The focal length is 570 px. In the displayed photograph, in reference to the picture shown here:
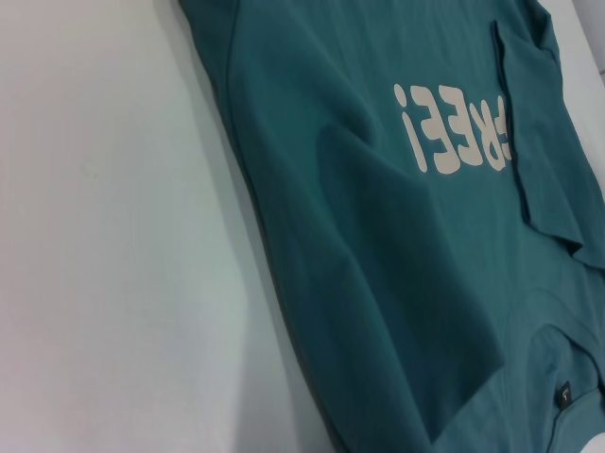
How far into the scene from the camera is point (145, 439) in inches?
6.00

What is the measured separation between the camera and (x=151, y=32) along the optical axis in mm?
197

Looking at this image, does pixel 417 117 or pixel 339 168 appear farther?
pixel 417 117

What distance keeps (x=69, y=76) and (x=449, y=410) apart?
17.8cm

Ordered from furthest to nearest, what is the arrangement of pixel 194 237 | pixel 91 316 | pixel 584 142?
pixel 584 142
pixel 194 237
pixel 91 316

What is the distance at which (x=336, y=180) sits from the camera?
9.35 inches

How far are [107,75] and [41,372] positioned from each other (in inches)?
3.57

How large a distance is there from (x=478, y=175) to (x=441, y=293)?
0.164 meters

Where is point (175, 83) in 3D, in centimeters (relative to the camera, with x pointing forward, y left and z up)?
(19.8, 4.1, 5.1)

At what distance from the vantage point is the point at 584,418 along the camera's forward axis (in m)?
0.374

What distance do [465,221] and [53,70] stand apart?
237mm

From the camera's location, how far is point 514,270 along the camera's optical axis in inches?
14.22

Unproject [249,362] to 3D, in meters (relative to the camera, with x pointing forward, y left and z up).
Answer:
(0.186, 0.015, -0.043)

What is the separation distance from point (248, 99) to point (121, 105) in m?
0.047

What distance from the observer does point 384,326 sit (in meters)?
0.210

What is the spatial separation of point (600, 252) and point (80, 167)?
44.4cm

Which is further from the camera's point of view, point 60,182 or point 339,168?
point 339,168

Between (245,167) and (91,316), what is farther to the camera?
(245,167)

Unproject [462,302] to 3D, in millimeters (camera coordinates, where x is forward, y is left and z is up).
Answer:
(224, -65, -28)

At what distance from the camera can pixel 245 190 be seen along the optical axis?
0.684 ft

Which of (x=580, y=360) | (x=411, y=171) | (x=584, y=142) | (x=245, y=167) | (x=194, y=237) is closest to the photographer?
(x=194, y=237)

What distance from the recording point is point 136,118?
0.181 metres

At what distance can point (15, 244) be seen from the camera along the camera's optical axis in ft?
0.467
